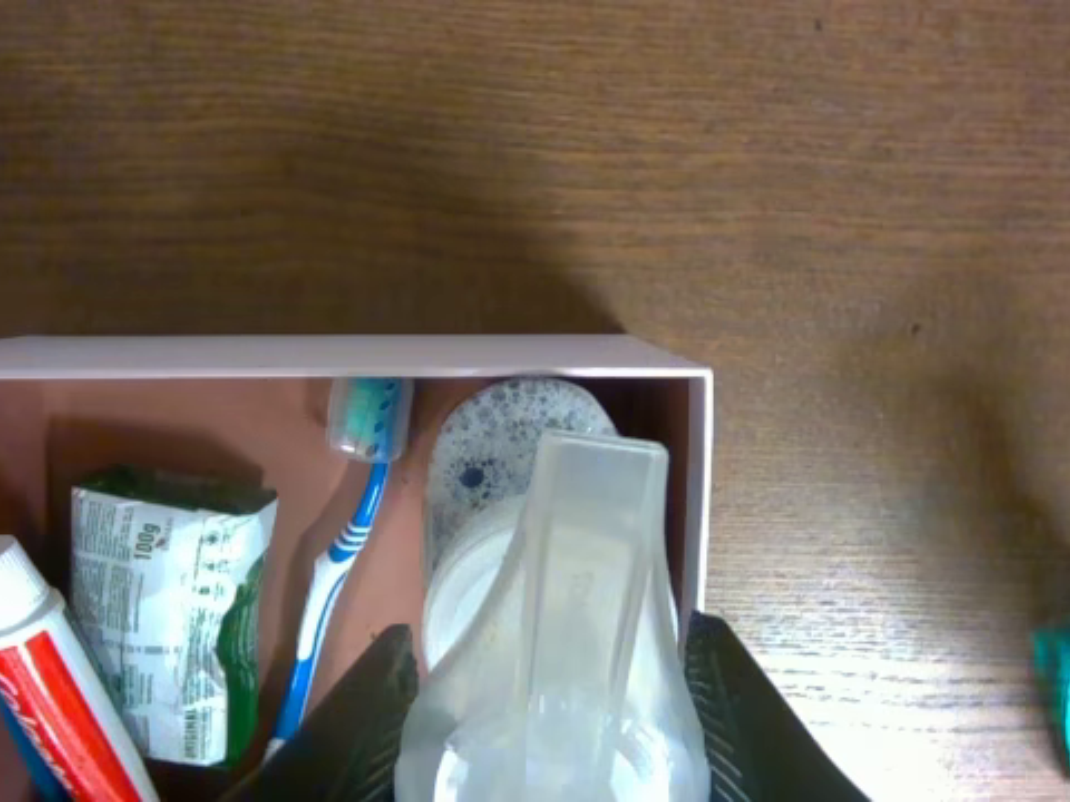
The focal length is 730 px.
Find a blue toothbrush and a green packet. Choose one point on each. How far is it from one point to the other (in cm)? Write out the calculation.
Blue toothbrush: pixel (371, 404), depth ≈ 22.7 cm
Green packet: pixel (172, 533), depth ≈ 20.8 cm
Difference in the image plane ≈ 6.5 cm
Depth difference = 22.7 − 20.8 = 1.9 cm
Distance = √(difference in the image plane² + depth difference²) = √(6.5² + 1.9²) = 6.8 cm
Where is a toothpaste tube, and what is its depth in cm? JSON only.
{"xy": [14, 604], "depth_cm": 18.0}
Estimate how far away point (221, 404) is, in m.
0.233
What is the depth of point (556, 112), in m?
0.226
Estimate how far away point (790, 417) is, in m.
0.245
